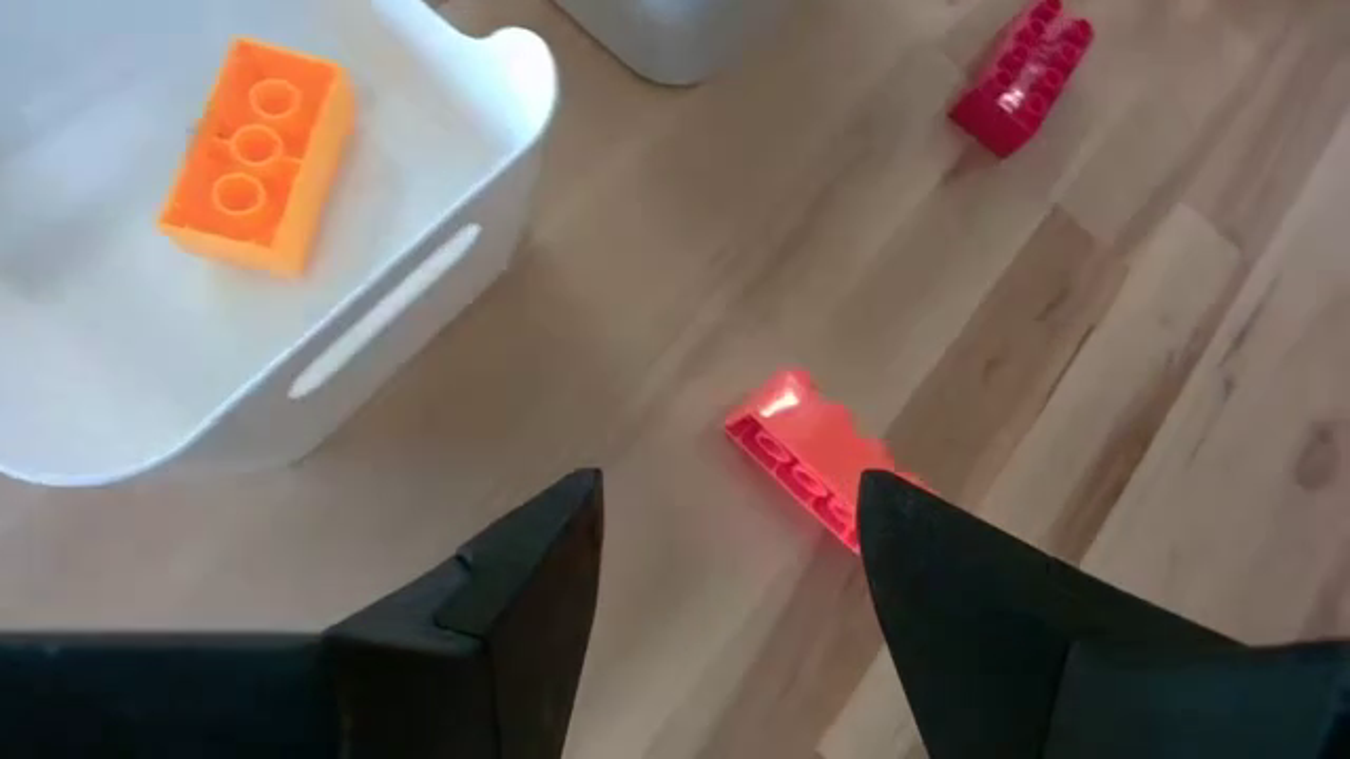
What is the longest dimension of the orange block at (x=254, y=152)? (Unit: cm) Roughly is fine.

7 cm

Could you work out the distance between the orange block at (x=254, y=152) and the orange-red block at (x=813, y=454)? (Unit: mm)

188 mm

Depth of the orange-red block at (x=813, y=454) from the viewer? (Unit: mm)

205 mm

